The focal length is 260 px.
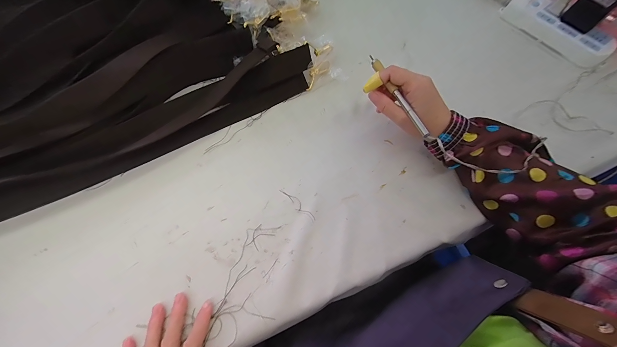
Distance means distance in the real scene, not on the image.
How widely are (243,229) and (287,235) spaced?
5.8 centimetres

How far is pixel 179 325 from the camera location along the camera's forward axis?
0.940 ft

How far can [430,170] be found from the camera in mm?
377

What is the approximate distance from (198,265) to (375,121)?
317 millimetres

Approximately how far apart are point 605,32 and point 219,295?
70.5 cm

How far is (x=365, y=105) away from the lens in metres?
0.410

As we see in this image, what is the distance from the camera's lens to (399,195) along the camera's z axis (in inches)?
14.14

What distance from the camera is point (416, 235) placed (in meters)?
0.335

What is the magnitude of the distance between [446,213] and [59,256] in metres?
0.494

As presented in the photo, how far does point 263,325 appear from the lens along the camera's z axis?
11.55 inches

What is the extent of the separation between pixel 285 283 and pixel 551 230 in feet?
1.023

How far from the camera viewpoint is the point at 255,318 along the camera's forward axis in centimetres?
29.5

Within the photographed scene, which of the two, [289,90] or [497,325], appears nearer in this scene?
[497,325]

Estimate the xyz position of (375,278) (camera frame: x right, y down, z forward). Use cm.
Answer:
(8.1, 12.7, 31.6)

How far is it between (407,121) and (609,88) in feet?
1.230

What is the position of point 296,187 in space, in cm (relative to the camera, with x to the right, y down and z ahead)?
(-1.7, 2.0, 36.5)

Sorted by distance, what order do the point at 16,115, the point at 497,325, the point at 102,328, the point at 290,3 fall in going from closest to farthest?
the point at 497,325
the point at 102,328
the point at 16,115
the point at 290,3

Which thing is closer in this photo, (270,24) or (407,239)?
(407,239)

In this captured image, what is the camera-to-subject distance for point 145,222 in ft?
1.108

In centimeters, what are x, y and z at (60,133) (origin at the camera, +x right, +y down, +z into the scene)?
(-31.8, -5.1, 33.5)

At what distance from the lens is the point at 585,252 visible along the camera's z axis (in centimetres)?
27.0

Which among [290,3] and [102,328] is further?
[290,3]

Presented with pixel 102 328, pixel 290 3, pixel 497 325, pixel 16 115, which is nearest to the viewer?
pixel 497 325
